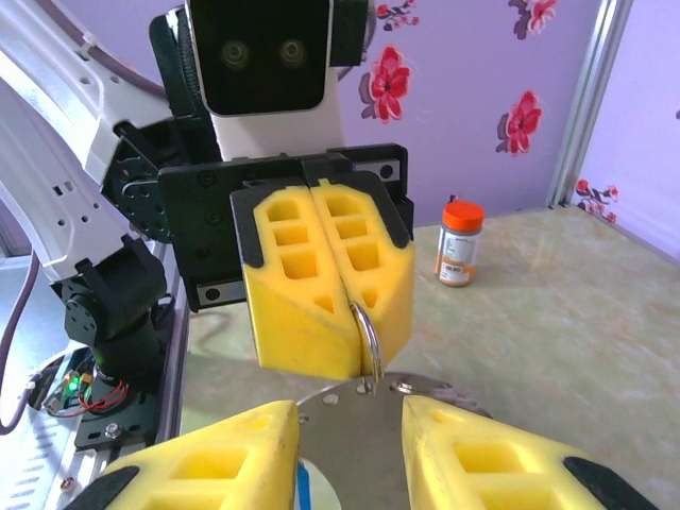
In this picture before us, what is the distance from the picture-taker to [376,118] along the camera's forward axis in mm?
705

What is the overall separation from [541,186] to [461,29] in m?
0.366

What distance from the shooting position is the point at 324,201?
137 mm

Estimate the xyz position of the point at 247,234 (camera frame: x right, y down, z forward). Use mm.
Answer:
(-29, -6, 125)

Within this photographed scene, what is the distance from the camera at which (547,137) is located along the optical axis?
0.796 meters

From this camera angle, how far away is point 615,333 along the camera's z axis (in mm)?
495

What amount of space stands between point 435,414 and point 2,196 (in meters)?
0.384

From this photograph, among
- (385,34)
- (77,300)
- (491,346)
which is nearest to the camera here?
(77,300)

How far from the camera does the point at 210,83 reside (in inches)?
5.30

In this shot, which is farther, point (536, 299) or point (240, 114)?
point (536, 299)

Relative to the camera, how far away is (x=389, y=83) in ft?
2.227

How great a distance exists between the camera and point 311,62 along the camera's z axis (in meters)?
0.138

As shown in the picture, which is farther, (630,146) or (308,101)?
(630,146)

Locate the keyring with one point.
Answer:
(368,332)

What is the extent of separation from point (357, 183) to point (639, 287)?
59.6 cm

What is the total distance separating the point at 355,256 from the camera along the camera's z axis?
4.88 inches

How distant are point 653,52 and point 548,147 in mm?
213

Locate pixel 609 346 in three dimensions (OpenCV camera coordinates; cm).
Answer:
(31.0, 10.6, 47.7)
